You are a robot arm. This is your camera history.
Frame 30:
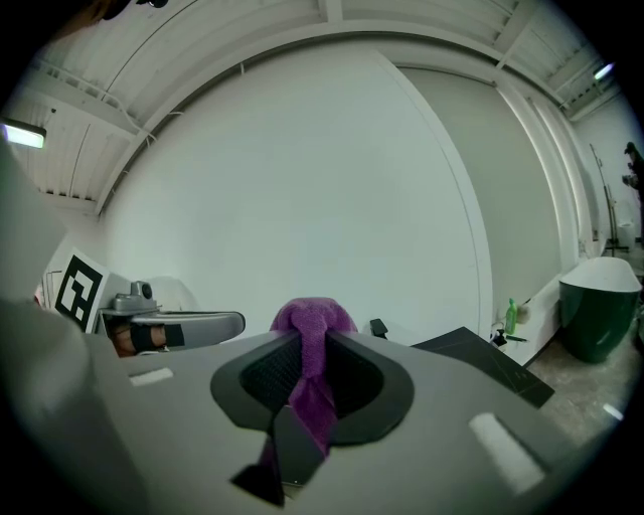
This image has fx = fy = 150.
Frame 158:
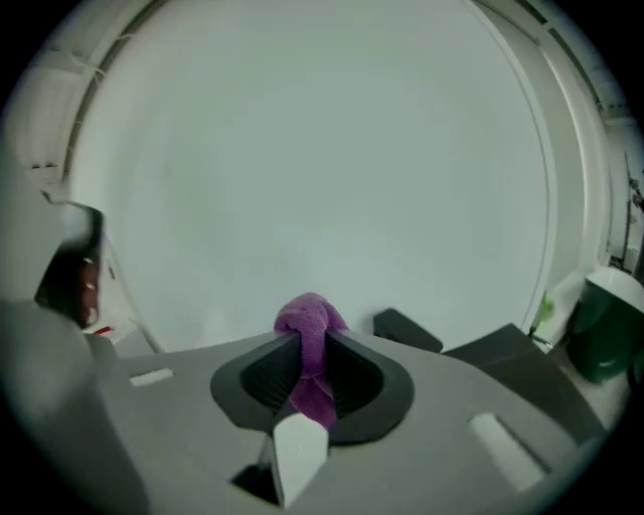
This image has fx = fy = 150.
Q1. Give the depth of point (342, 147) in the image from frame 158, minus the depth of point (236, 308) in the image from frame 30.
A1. -18.6in

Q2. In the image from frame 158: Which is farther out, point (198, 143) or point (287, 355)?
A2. Point (198, 143)

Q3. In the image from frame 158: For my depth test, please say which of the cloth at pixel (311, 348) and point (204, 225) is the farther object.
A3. Point (204, 225)

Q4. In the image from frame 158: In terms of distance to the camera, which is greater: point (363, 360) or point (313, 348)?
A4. Point (313, 348)

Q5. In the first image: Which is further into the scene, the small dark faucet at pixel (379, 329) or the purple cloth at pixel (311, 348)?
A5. The small dark faucet

